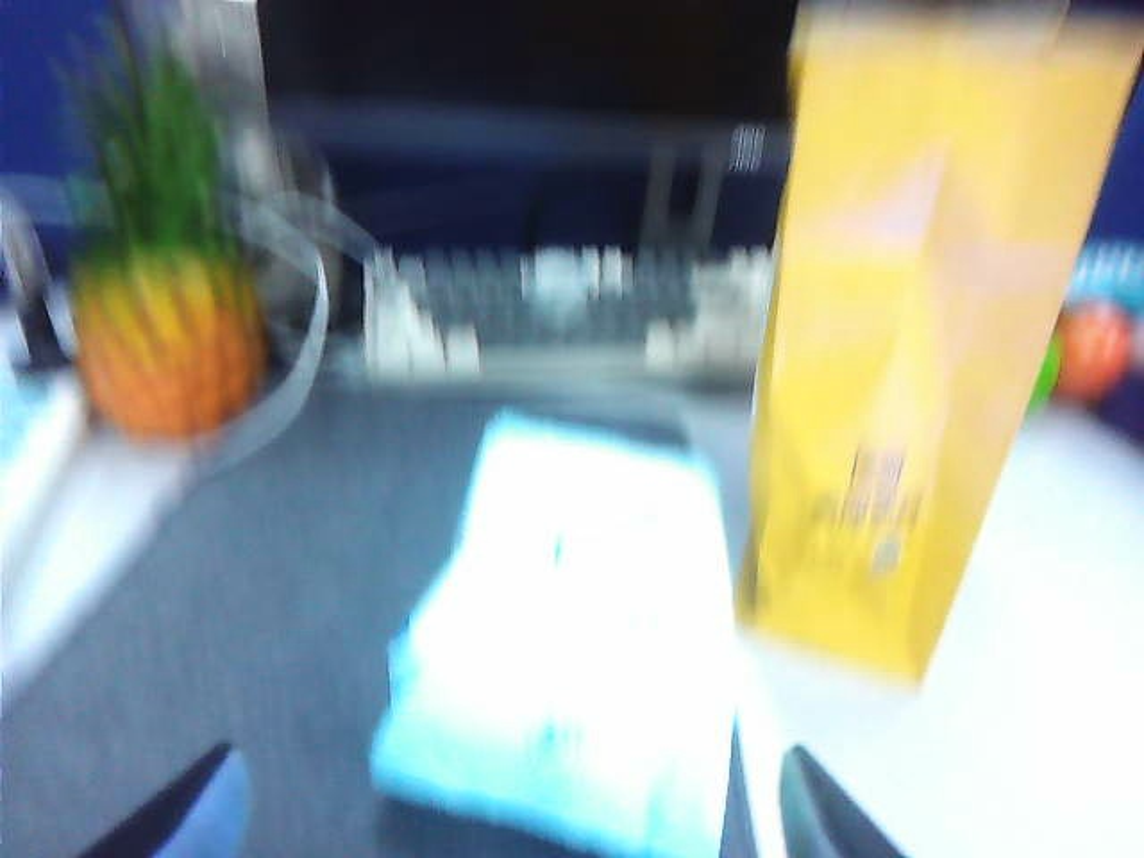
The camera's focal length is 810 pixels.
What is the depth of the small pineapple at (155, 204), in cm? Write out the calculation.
Actual size ~ 21.0 cm
Opposite edges: (140, 51), (180, 437)
Apparent size = sqrt((180 - 140)**2 + (437 - 51)**2) = 388 px
Distance from the camera = focal length * actual size / apparent size = 810 * 21.0 / 388 = 43.8 cm
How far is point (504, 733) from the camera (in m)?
0.27
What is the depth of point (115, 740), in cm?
30.3
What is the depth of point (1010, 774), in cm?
34.7
